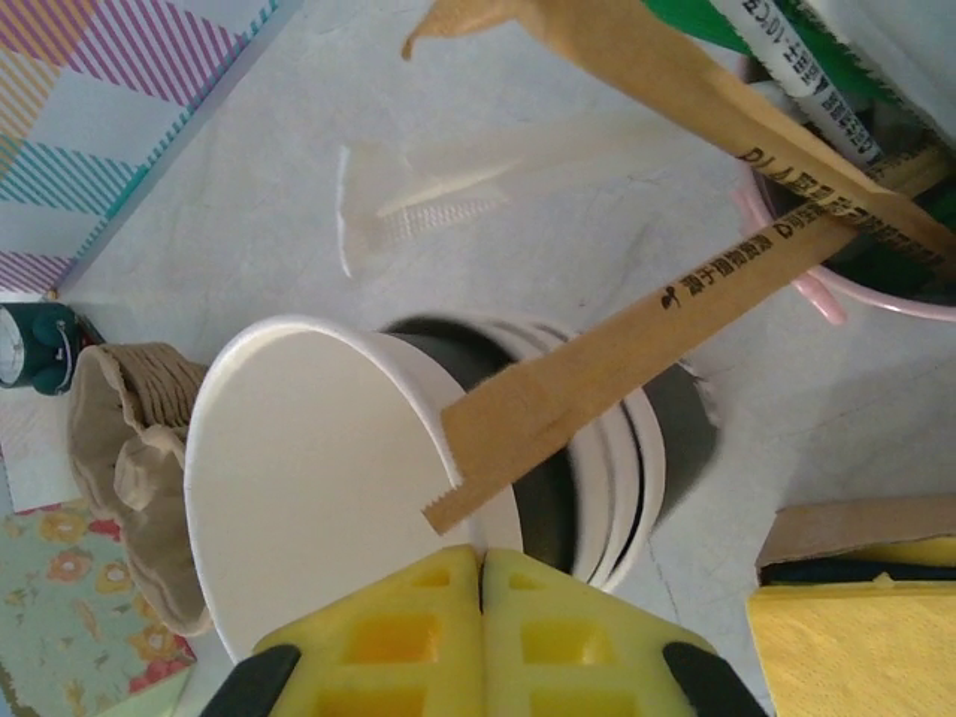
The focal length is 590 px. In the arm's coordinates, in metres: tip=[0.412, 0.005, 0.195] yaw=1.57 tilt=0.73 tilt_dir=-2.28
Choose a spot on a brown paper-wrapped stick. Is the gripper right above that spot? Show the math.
Brown paper-wrapped stick: at (629, 351)
Where the gripper would land: (555, 538)
Gap right in the picture ≈ 0.018 m
Gap up in the picture ≈ 0.036 m
Picture right, in the arm's axes = (cos(yaw), sin(yaw)) = (cos(1.57), sin(1.57)) = (0.001, 1.000)
Picture up, in the arm's axes = (-sin(yaw), cos(yaw)) = (-1.000, 0.001)
Move = gap right * picture right + gap up * picture up = 0.018 * (0.001, 1.000) + 0.036 * (-1.000, 0.001) = (-0.036, 0.018) m
Goal = tip + move = (0.412, 0.005) + (-0.036, 0.018) = (0.376, 0.023) m
Length of the move = sqrt((-0.036)^2 + 0.018^2) = 0.040 m
Lined up (within 0.02 m)? 0.040 >= 0.02, so no
